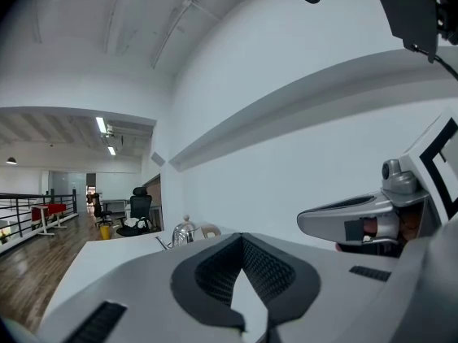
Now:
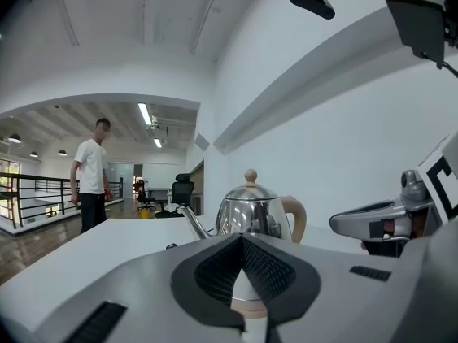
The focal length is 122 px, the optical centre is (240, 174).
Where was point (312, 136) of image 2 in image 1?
[241, 170]
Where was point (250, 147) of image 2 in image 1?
[200, 170]
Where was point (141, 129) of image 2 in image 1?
[94, 135]
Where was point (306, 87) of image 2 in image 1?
[240, 131]
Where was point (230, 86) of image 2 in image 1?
[184, 113]
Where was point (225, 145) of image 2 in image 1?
[181, 162]
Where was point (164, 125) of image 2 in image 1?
[119, 134]
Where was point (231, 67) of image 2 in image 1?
[186, 92]
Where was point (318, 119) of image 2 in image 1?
[245, 159]
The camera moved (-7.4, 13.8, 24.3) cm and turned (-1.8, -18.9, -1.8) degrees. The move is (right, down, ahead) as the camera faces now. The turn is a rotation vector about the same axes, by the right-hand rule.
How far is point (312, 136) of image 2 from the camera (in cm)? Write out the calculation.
In image 1: (241, 170)
Lens distortion: too large to triangulate
Depth: about 52.6 cm
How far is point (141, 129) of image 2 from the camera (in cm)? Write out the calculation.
In image 1: (94, 135)
Lens distortion: too large to triangulate
Depth: about 399.3 cm
